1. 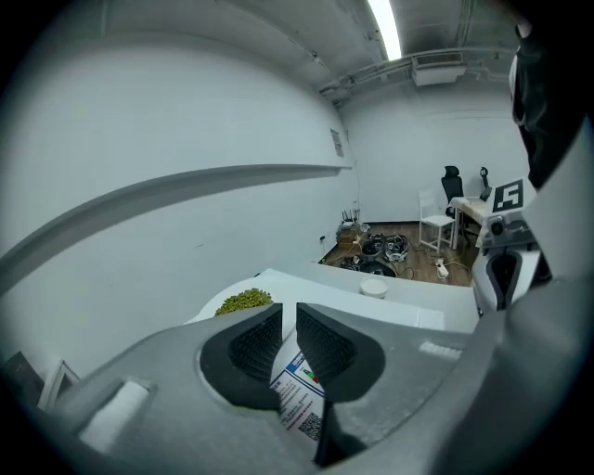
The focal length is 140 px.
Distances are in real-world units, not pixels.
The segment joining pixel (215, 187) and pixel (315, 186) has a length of 4.6 feet.
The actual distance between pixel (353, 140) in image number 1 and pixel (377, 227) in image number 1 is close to 7.1 feet.
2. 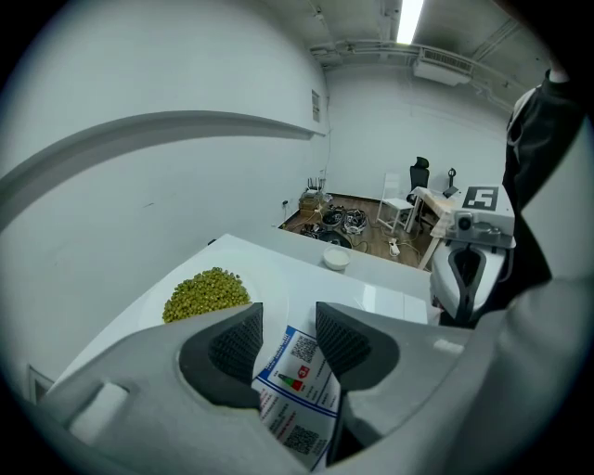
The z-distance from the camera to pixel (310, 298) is 0.4 feet.
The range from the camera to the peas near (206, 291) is 0.4 feet.
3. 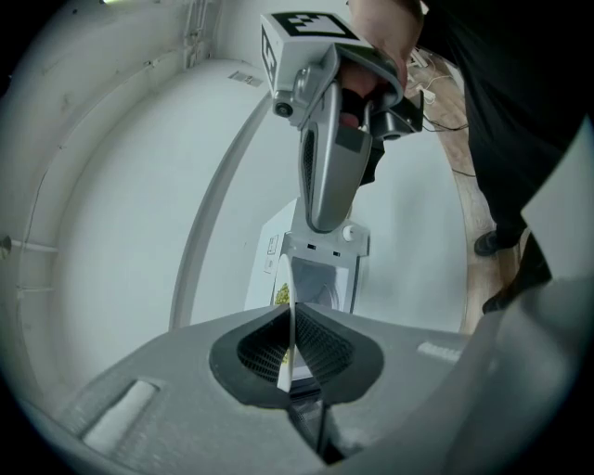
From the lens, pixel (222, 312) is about 3.8 feet away.
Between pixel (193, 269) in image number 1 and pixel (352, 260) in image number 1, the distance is 5.9 feet.
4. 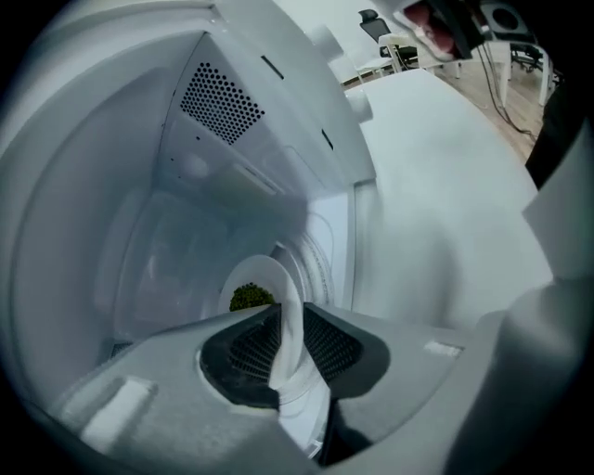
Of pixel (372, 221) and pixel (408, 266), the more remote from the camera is pixel (372, 221).
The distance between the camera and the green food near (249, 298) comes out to 0.5 feet.
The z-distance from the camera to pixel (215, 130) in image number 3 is 4.2 feet.
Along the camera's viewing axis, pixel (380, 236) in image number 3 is 1.2 feet out.
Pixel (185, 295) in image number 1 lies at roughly 2.7 feet from the camera.
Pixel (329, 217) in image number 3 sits 0.3 feet from the camera.
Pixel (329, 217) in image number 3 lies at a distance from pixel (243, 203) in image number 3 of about 4.9 feet.
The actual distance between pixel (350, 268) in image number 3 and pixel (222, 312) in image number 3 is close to 4.4 feet.
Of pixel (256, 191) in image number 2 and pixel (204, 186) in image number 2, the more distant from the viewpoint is pixel (256, 191) in image number 2.
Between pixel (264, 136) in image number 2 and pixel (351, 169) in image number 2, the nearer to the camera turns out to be pixel (264, 136) in image number 2.
